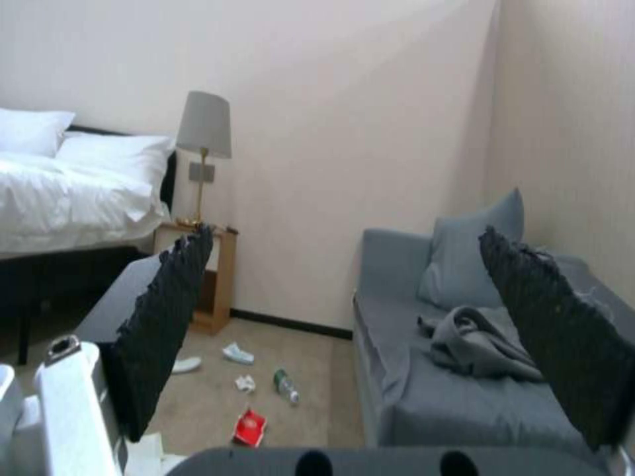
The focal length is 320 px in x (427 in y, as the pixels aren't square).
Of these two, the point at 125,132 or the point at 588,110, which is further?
the point at 125,132

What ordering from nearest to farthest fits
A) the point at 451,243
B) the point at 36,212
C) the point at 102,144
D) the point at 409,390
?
1. the point at 409,390
2. the point at 36,212
3. the point at 451,243
4. the point at 102,144

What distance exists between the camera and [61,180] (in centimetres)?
125.5

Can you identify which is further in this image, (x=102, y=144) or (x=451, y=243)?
(x=102, y=144)

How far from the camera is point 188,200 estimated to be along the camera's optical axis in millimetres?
2235

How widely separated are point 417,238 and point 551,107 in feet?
2.729

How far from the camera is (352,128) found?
7.096 feet

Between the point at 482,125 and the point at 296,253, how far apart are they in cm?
139.2

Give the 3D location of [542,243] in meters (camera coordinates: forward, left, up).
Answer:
(1.462, -1.022, -0.019)

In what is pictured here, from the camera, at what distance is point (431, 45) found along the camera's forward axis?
6.978 ft

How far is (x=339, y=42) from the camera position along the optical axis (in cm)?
215.2

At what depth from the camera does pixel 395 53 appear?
213.7 cm

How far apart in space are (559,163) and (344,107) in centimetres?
123.7

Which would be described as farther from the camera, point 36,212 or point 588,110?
point 588,110

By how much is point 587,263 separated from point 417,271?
0.872 metres

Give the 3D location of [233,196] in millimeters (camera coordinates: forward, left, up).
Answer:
(2213, 586, 217)

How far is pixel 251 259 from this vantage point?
2.201 meters

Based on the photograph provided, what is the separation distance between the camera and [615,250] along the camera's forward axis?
1072mm

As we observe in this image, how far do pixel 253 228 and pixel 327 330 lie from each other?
2.389ft

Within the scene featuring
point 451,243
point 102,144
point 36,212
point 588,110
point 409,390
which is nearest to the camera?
point 409,390

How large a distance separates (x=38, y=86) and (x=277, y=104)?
1699 millimetres

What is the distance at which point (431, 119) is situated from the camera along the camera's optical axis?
2.133 meters

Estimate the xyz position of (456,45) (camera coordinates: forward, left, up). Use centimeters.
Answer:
(212.1, -90.7, 95.8)
